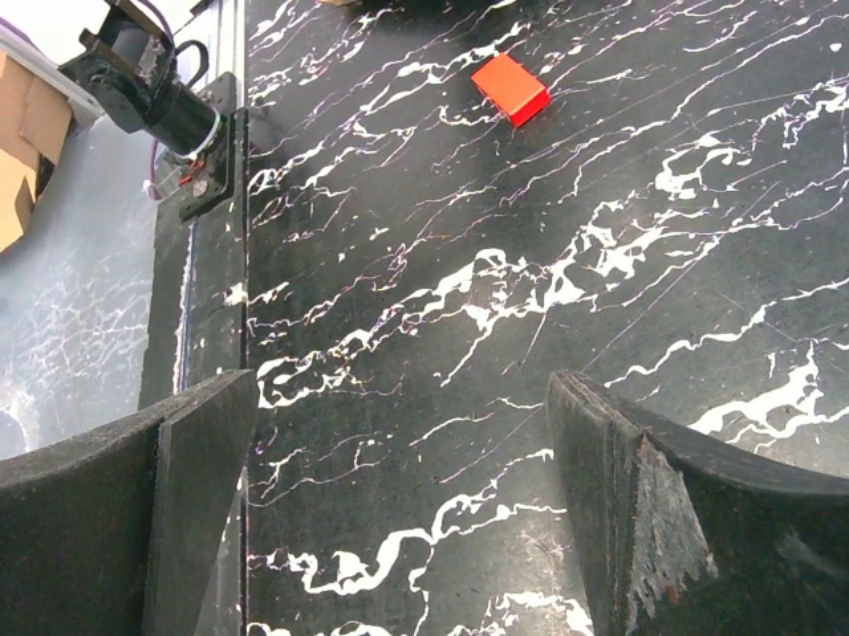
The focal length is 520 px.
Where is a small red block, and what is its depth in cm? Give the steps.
Position in the image: (506, 82)
Endpoints: (496, 103), (527, 73)
Apparent size = √((527 − 496)² + (103 − 73)²) = 43 px
Actual size ≈ 2.9 cm
Depth = focal length × actual size ÷ apparent size = 520 × 2.9 ÷ 43 = 35.1 cm
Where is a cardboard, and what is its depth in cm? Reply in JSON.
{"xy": [33, 109], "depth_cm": 71.8}
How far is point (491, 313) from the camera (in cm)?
31.0
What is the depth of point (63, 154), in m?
0.792
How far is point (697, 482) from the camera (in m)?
0.072
